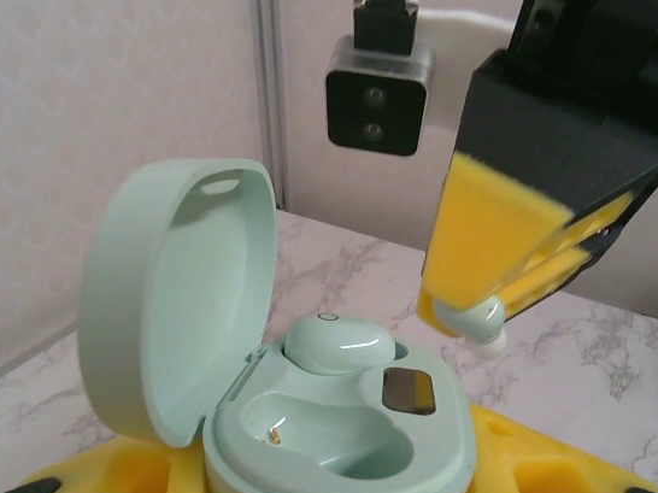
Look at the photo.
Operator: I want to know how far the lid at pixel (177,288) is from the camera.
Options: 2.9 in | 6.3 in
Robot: 2.9 in
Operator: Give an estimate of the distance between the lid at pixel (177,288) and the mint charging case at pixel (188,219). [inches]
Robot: 0.4 in
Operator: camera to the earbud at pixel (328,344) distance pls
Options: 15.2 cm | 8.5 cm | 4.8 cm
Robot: 8.5 cm
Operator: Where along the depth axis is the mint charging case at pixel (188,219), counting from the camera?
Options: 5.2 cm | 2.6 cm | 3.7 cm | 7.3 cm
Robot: 7.3 cm
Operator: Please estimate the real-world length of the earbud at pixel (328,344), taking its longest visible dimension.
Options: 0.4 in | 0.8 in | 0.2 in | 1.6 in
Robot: 0.8 in
